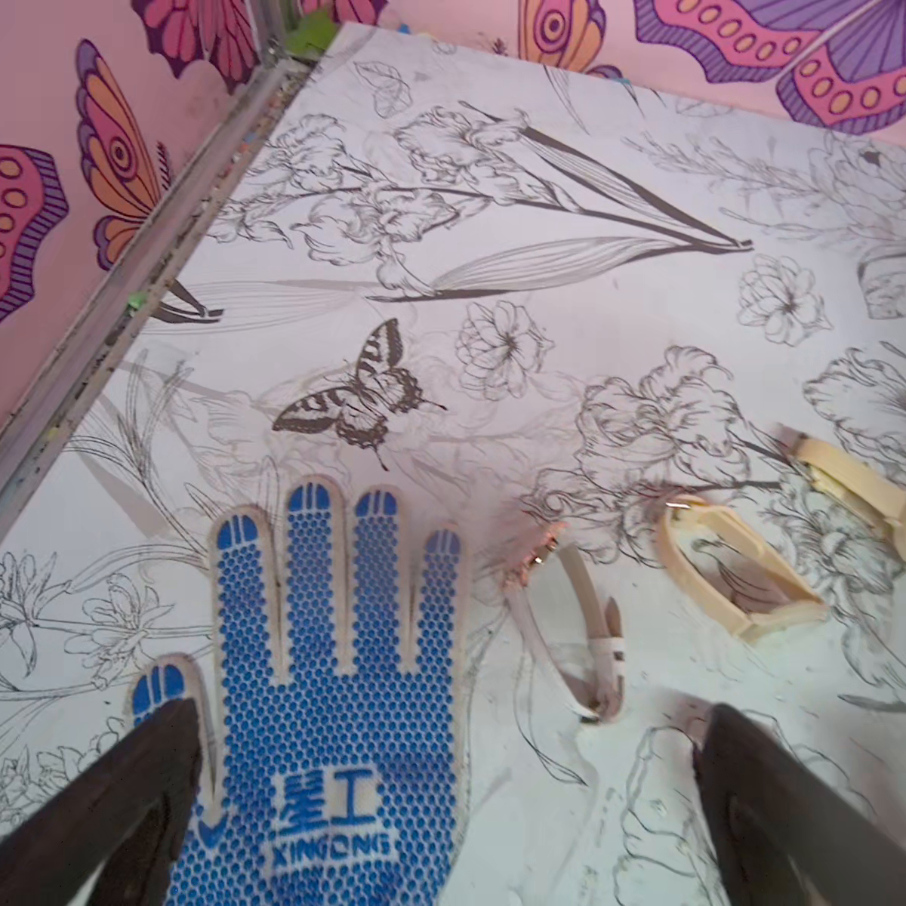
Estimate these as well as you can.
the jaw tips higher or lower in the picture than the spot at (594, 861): higher
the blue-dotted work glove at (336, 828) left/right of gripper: left
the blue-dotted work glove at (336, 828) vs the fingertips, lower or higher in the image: lower
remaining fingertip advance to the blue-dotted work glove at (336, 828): 5cm
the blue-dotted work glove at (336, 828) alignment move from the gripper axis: left by 4cm / down by 12cm
